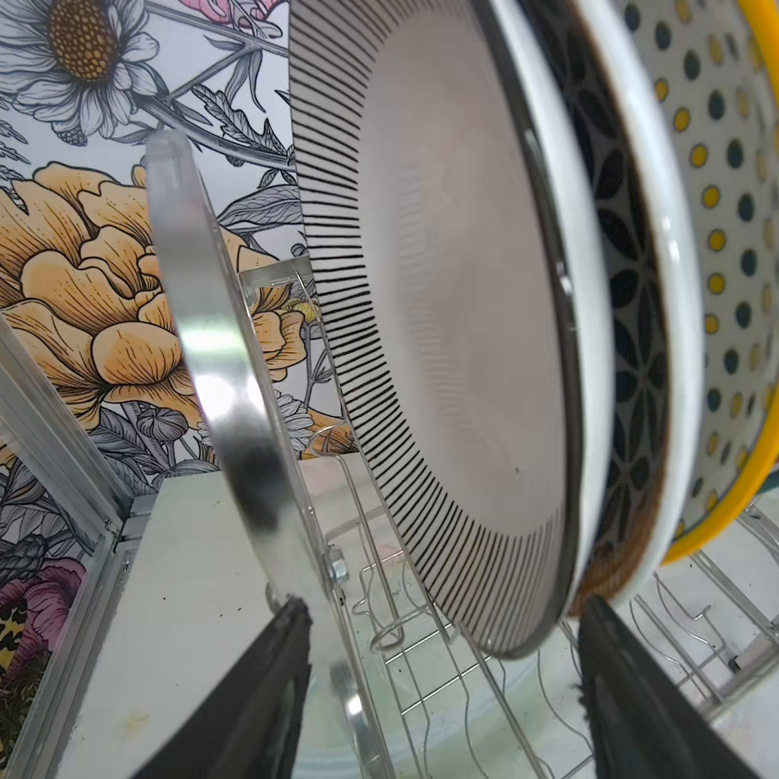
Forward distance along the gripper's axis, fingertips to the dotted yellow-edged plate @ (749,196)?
2 centimeters or so.
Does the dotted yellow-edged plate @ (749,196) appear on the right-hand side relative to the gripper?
yep
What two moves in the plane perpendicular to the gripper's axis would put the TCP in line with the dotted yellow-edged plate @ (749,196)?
Move the gripper 6 centimeters to the right and 8 centimeters up.
